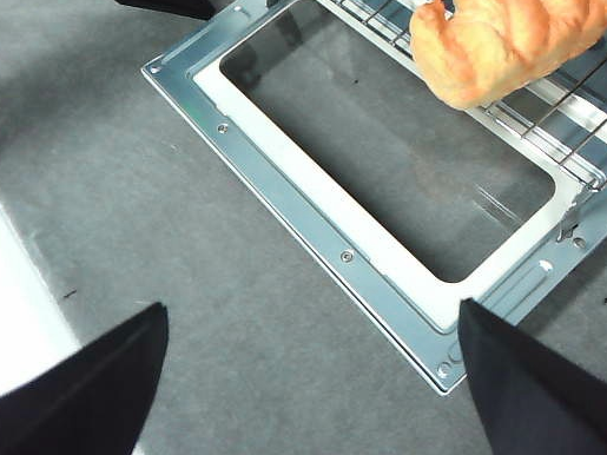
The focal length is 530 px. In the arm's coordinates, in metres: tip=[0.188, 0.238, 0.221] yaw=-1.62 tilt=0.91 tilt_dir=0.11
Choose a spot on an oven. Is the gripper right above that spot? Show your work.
Oven: at (429, 206)
Going straight down, the gripper lands at: (384, 424)
Offset right in the picture ≈ 0.038 m
Offset up in the picture ≈ 0.128 m
Picture right, in the arm's axes = (cos(yaw), sin(yaw)) = (cos(-1.62), sin(-1.62)) = (-0.049, -0.999)
Picture up, in the arm's axes = (-sin(yaw), cos(yaw)) = (0.999, -0.049)
Move = offset right × picture right + offset up × picture up = 0.038 × (-0.049, -0.999) + 0.128 × (0.999, -0.049) = (0.126, -0.044) m
New position = tip + move = (0.188, 0.238) + (0.126, -0.044) = (0.314, 0.194) m
Distance to move = √(0.126² + (-0.044)²) = 0.133 m
Lined up (within 0.02 m)? 0.133 ≥ 0.02, so no
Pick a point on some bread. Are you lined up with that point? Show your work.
Bread: at (527, 18)
Going straight down, the gripper lands at: (384, 424)
Offset right in the picture ≈ 0.085 m
Offset up in the picture ≈ 0.157 m
Picture right, in the arm's axes = (cos(yaw), sin(yaw)) = (cos(-1.62), sin(-1.62)) = (-0.049, -0.999)
Picture up, in the arm's axes = (-sin(yaw), cos(yaw)) = (0.999, -0.049)
Move = offset right × picture right + offset up × picture up = 0.085 × (-0.049, -0.999) + 0.157 × (0.999, -0.049) = (0.153, -0.093) m
New position = tip + move = (0.188, 0.238) + (0.153, -0.093) = (0.341, 0.145) m
Distance to move = √(0.153² + (-0.093)²) = 0.179 m
Lined up (within 0.02 m)? 0.179 ≥ 0.02, so no
